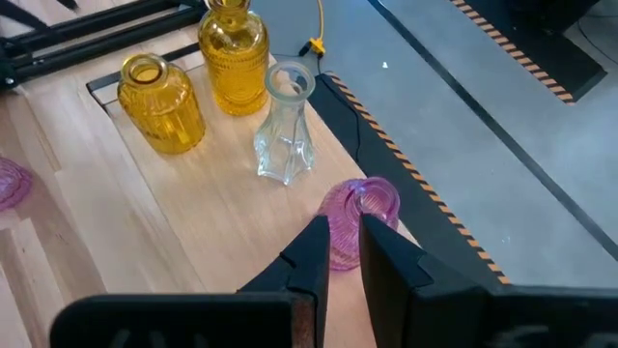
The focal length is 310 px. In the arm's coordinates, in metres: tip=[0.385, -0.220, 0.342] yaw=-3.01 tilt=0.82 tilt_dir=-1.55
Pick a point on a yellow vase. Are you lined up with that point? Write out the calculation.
Yellow vase: at (157, 101)
Going straight down, the gripper lands at: (291, 301)
Error right in the image ≈ -0.128 m
Error up in the image ≈ 0.135 m
Image right, in the arm's axes = (cos(yaw), sin(yaw)) = (cos(-3.01), sin(-3.01)) = (-0.991, -0.131)
Image up, in the arm's axes = (-sin(yaw), cos(yaw)) = (0.131, -0.991)
Move = error right × image right + error up × image up = -0.128 × (-0.991, -0.131) + 0.135 × (0.131, -0.991) = (0.145, -0.117) m
New position = tip + move = (0.385, -0.220) + (0.145, -0.117) = (0.530, -0.337) m
Length of the move = √(0.145² + (-0.117)²) = 0.186 m
Lined up (within 0.02 m)? 0.186 ≥ 0.02, so no
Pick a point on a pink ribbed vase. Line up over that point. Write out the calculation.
Pink ribbed vase: at (368, 196)
Going straight down, the gripper lands at: (291, 301)
Error right in the image ≈ 0.032 m
Error up in the image ≈ 0.044 m
Image right, in the arm's axes = (cos(yaw), sin(yaw)) = (cos(-3.01), sin(-3.01)) = (-0.991, -0.131)
Image up, in the arm's axes = (-sin(yaw), cos(yaw)) = (0.131, -0.991)
Move = error right × image right + error up × image up = 0.032 × (-0.991, -0.131) + 0.044 × (0.131, -0.991) = (-0.026, -0.048) m
New position = tip + move = (0.385, -0.220) + (-0.026, -0.048) = (0.359, -0.268) m
Length of the move = √((-0.026)² + (-0.048)²) = 0.055 m
Lined up before moving (within 0.02 m)? 0.055 ≥ 0.02, so no
